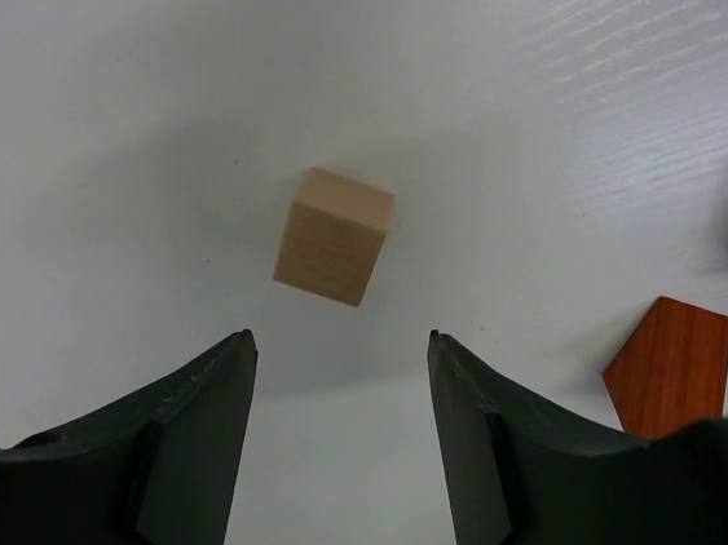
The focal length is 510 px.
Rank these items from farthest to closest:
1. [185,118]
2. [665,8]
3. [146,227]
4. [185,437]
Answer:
1. [146,227]
2. [185,118]
3. [665,8]
4. [185,437]

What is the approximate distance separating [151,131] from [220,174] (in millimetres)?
27

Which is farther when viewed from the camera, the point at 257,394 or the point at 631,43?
the point at 257,394

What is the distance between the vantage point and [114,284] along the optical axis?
0.210 m

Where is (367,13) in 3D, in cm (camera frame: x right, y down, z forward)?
(0.1, -7.5, 14.7)

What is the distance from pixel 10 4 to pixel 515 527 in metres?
0.199

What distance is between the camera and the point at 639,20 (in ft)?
0.458

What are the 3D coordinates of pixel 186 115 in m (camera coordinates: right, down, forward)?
(-0.059, -0.053, 0.169)

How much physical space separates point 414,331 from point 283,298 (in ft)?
0.177

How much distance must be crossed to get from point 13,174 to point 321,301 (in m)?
0.126

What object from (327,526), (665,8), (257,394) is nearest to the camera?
(665,8)

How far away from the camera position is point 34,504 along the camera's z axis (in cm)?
5.1

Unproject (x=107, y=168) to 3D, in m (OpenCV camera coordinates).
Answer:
(-0.093, -0.038, 0.183)

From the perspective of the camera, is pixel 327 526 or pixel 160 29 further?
pixel 327 526

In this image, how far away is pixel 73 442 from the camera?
7.0cm

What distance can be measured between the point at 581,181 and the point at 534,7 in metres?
0.055

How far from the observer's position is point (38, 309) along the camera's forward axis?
0.732 ft

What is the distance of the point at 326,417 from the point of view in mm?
235

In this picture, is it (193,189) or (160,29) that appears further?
(193,189)

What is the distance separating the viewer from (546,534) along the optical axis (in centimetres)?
5.9

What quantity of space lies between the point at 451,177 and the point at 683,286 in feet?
0.302

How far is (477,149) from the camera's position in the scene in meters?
0.163

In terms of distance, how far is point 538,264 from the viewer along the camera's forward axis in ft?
0.594
